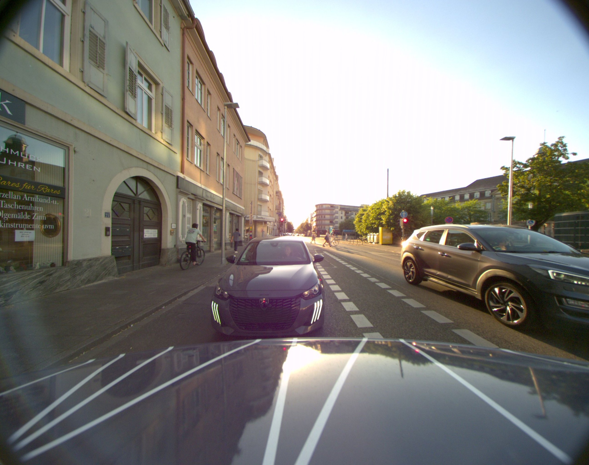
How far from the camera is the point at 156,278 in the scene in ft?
22.3

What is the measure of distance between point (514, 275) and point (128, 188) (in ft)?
32.2

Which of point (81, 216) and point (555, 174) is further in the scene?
point (555, 174)

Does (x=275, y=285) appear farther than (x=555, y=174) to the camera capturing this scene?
No

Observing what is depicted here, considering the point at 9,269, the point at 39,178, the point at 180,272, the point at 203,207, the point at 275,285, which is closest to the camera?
the point at 275,285

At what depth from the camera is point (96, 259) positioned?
5435mm

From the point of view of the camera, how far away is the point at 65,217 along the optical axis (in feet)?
15.4

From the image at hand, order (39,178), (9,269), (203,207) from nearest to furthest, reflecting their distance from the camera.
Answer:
(39,178), (9,269), (203,207)

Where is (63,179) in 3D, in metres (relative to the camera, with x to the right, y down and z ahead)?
(-5.18, -1.22, 4.61)

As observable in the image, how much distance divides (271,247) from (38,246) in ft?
17.3

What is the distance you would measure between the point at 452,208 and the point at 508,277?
249ft

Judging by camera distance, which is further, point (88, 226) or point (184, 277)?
point (184, 277)

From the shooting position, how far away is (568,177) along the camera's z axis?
12.1 metres

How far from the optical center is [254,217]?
3496cm

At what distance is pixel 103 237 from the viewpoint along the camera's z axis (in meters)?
5.58

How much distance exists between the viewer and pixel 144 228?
7.55m

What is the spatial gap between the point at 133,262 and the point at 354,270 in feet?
27.1

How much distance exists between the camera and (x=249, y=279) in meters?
3.34

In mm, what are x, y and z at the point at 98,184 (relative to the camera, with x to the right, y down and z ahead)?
(-5214, -1332, 5458)

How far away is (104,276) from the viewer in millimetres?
5624

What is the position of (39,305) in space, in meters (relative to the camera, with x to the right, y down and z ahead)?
(-5.13, 1.42, 4.14)

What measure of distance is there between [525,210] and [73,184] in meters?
23.7

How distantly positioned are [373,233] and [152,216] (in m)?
35.1
